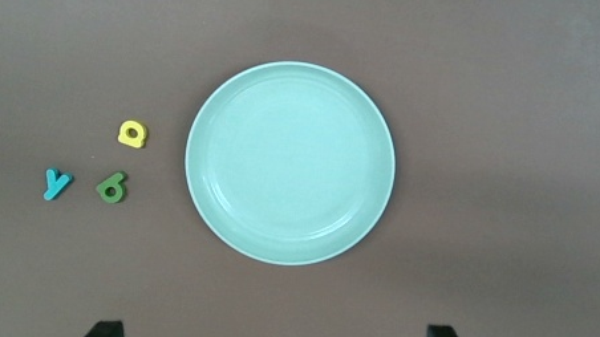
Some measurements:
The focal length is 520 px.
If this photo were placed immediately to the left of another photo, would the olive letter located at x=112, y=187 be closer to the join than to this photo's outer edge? No.
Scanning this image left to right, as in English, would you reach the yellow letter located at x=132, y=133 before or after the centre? Before.
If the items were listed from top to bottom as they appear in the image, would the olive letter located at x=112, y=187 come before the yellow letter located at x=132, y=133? No.
